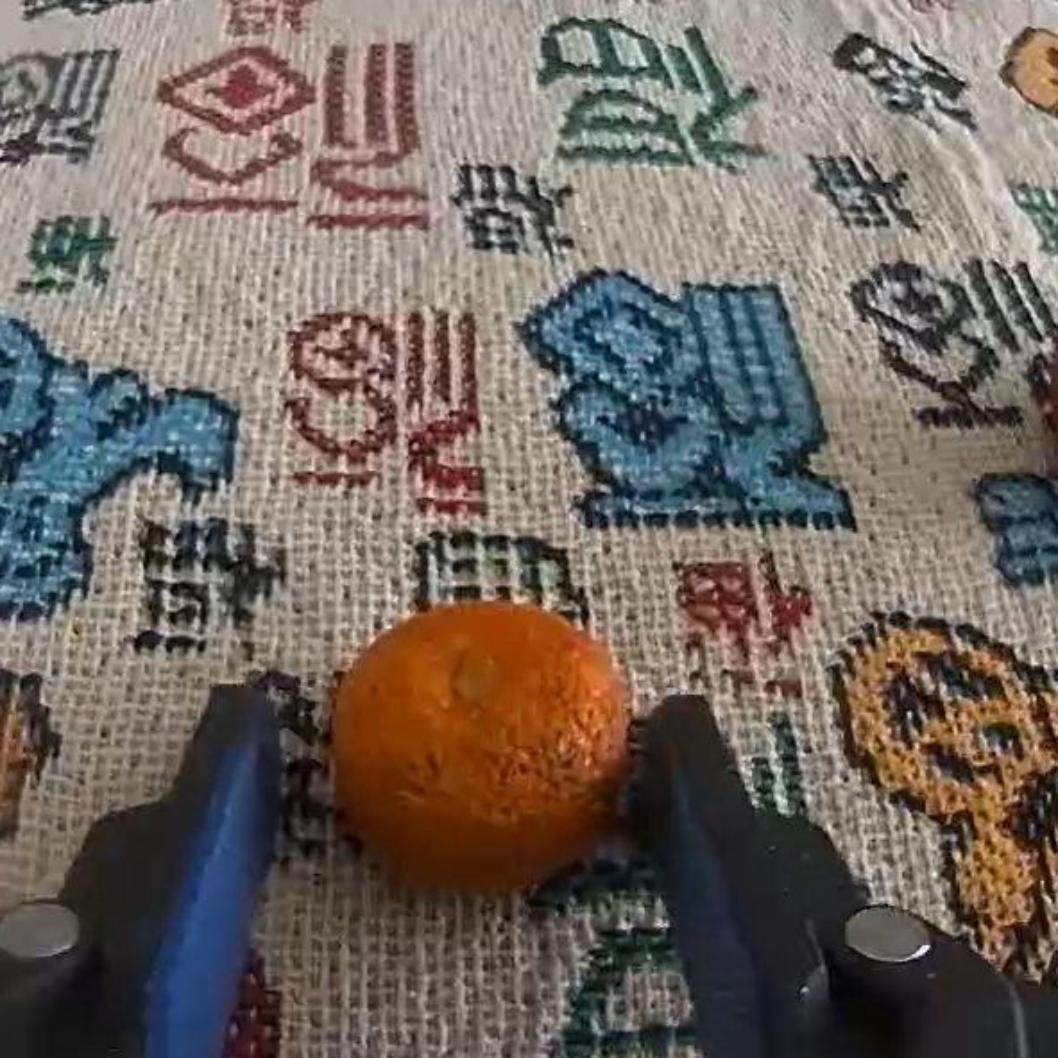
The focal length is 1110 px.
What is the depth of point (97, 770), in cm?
12.4
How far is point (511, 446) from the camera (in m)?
0.16
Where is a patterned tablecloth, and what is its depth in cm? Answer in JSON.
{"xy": [289, 260], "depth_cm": 18.0}
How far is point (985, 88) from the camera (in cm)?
22.9
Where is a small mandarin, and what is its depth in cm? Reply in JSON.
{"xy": [480, 770], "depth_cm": 10.4}
